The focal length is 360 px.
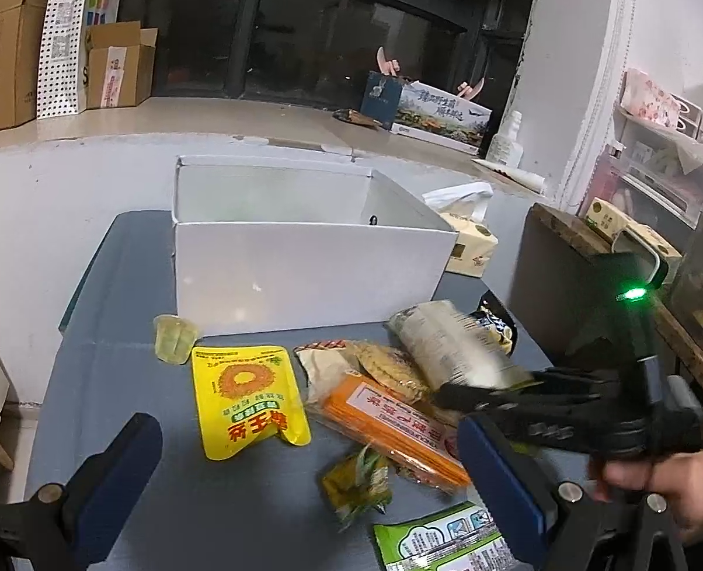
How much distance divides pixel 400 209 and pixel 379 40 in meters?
0.825

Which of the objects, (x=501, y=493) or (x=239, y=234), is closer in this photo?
(x=501, y=493)

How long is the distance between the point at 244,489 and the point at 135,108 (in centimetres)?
79.0

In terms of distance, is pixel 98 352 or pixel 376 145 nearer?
pixel 98 352

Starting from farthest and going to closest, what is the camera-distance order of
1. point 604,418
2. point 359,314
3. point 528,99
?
1. point 528,99
2. point 359,314
3. point 604,418

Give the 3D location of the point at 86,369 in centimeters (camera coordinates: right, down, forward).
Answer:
(-22.9, 7.0, 24.4)

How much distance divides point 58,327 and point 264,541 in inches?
26.00

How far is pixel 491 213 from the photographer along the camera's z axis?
0.744m

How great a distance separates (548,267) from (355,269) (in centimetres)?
80.5

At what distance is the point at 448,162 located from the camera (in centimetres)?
72.5

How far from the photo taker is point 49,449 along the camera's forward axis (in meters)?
0.173

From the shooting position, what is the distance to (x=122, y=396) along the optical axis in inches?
9.32

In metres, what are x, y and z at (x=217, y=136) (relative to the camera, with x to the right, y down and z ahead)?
(-0.197, -0.230, 0.486)

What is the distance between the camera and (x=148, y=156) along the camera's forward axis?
1.503ft

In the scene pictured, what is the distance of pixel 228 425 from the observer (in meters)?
0.234

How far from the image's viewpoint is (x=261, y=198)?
0.470 meters

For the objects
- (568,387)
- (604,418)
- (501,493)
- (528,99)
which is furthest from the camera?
(528,99)

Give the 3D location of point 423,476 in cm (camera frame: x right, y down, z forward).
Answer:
(5.6, 13.7, 23.1)

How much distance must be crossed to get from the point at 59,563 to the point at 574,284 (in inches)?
49.42

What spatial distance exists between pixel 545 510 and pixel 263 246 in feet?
0.880

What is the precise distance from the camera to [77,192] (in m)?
0.437

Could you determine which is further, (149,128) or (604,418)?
(149,128)

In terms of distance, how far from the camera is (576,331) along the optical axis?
113.4 centimetres
